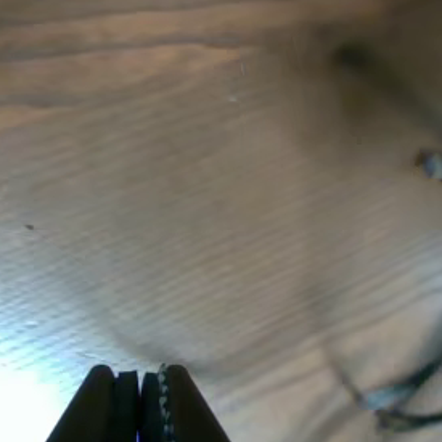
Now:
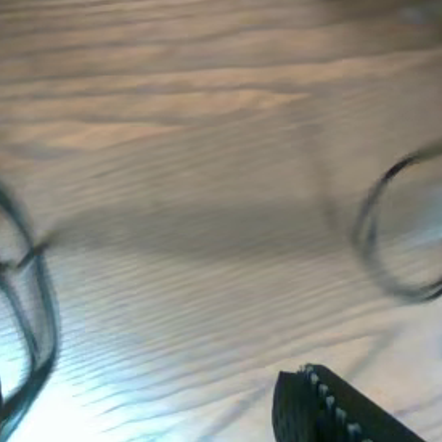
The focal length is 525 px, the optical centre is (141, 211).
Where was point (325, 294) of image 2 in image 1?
[278, 324]
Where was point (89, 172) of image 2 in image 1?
out of view
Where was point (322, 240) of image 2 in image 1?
[274, 253]
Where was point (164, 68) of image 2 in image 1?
[34, 16]
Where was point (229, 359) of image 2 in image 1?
hidden
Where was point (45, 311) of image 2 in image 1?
out of view
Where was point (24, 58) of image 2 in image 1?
out of view
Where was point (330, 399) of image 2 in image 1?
on the gripper
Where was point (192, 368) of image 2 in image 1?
out of view
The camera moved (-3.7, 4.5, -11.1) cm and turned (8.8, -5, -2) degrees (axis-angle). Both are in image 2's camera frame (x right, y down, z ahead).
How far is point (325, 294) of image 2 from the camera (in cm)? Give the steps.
Same point in image 1: (278, 324)
Lens distortion: small
With the camera's turn undone = (278, 324) rotated by (-8.8, 5, 2) degrees = (330, 423)
Disparity in y = 423 − 294 = 129 px
Pixels from centre = 423 − 211 = 212 px
Depth = (focal length × move down − pixels from centre × move ahead) ÷ disparity = (525 × 4.5 − 212 × (-11.1)) ÷ 129 = (2362.5 − (-2353.2)) ÷ 129 = 4715.7 ÷ 129 = 36.6 cm
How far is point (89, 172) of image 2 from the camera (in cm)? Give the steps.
Same point in image 1: out of view, so can't triangulate
Estimated depth ≈ 31.6 cm
